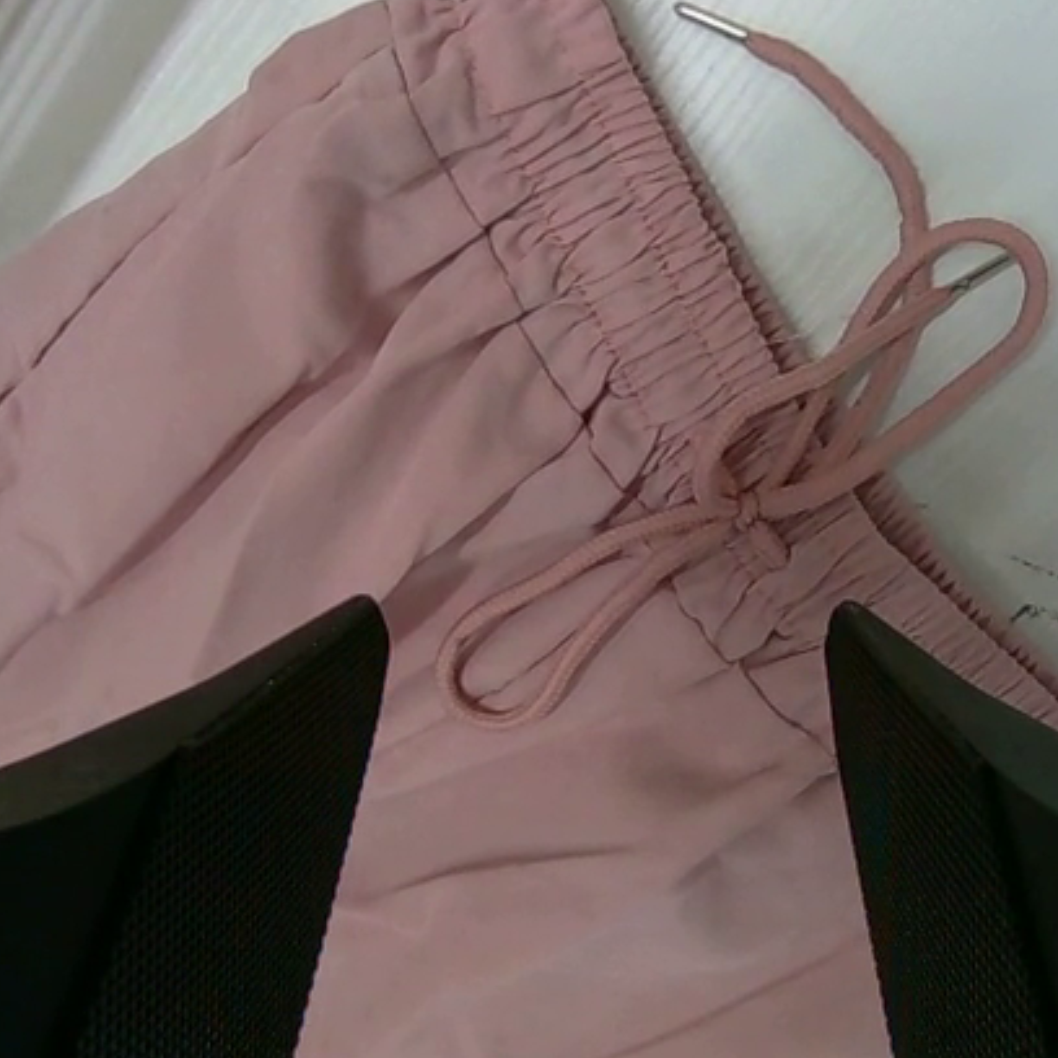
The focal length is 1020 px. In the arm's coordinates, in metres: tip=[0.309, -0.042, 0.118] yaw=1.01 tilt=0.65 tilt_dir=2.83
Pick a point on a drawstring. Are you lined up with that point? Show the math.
Drawstring: pixel (807, 478)
Spot straight below the gripper: (683, 487)
Gap right in the picture ≈ 0.027 m
Gap up in the picture ≈ 0.003 m
Picture right, in the arm's axes = (cos(yaw), sin(yaw)) = (cos(1.01), sin(1.01)) = (0.532, 0.847)
Picture up, in the arm's axes = (-sin(yaw), cos(yaw)) = (-0.847, 0.532)
Move = gap right × picture right + gap up × picture up = 0.027 × (0.532, 0.847) + 0.003 × (-0.847, 0.532) = (0.012, 0.024) m
Target = tip + move = (0.309, -0.042) + (0.012, 0.024) = (0.321, -0.018) m
Length of the move = √(0.012² + 0.024²) = 0.027 m
Lined up (within 0.02 m)? 0.027 ≥ 0.02, so no
